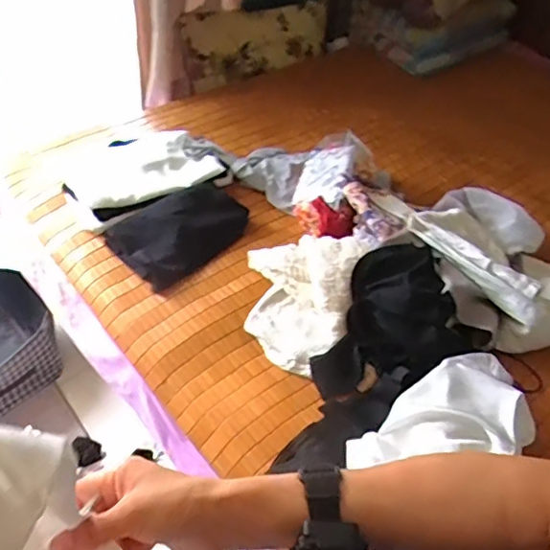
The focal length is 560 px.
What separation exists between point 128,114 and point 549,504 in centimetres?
182.3

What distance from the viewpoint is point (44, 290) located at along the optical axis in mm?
1487

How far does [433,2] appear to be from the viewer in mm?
2167

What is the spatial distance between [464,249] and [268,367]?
19.00 inches

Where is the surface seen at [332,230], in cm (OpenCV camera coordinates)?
(14.3, -11.0, 139.1)

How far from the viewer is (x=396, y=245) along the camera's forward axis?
1.245m

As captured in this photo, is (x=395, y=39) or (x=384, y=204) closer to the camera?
(x=384, y=204)

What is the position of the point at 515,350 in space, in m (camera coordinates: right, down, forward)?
(0.517, 0.161, 1.212)

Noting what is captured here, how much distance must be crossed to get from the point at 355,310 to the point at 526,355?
381 millimetres

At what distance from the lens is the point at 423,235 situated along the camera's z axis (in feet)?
4.102

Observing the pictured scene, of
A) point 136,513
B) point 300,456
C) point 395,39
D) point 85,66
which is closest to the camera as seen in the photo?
point 136,513

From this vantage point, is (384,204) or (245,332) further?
(384,204)

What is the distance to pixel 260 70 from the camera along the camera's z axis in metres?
2.119

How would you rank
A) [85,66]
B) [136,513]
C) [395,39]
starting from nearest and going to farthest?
[136,513], [85,66], [395,39]

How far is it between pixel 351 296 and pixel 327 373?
0.581 feet

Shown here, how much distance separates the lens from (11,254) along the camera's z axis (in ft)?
5.693

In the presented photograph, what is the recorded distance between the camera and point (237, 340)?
1.191 meters

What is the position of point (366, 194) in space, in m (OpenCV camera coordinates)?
(0.217, -0.192, 1.342)

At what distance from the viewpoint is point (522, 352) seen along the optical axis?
120.5 centimetres

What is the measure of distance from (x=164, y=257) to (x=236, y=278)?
0.565ft

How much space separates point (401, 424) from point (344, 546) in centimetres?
77.0

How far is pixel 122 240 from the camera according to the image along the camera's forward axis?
4.179ft

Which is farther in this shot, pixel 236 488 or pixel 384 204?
pixel 384 204
